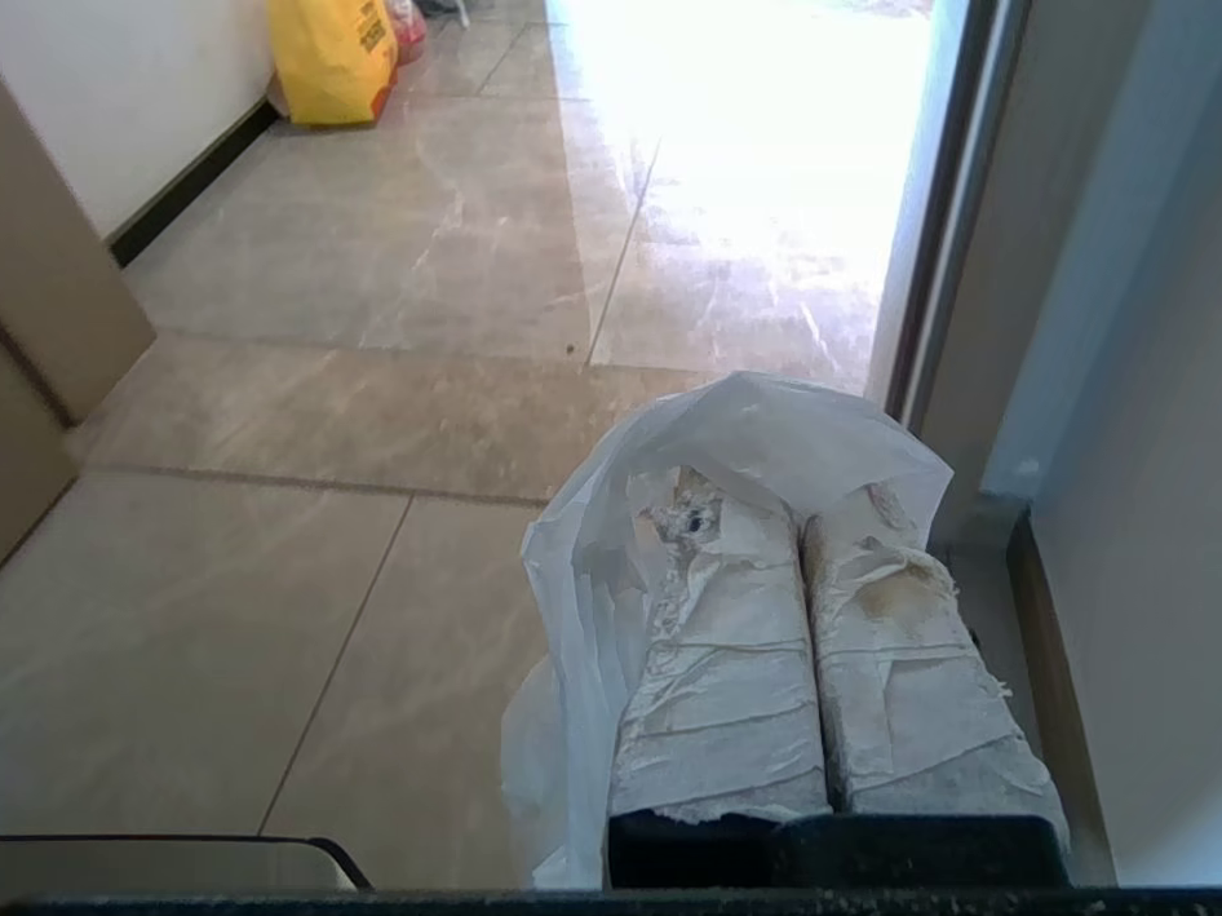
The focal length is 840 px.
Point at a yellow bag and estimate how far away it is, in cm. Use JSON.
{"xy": [333, 58], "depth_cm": 152.8}
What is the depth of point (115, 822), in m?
0.740
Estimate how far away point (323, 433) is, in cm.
106.2
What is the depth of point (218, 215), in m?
1.417
